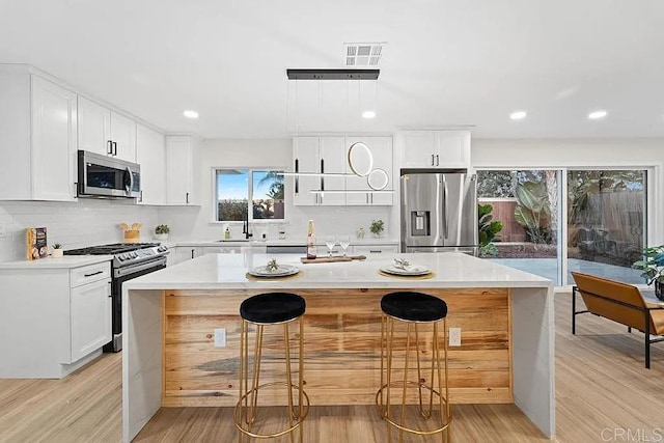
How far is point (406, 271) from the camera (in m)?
2.07
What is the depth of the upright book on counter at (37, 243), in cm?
304.5
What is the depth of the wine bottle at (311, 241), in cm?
259.4
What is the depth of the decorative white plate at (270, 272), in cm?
204.5
